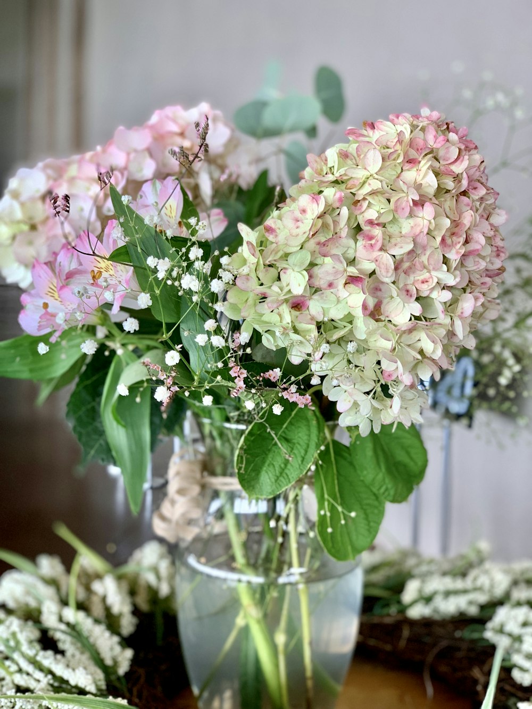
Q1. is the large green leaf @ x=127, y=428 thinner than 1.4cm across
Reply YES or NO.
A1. NO.

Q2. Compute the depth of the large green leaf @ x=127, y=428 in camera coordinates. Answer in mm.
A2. 585

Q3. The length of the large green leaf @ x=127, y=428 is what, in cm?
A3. 8.7

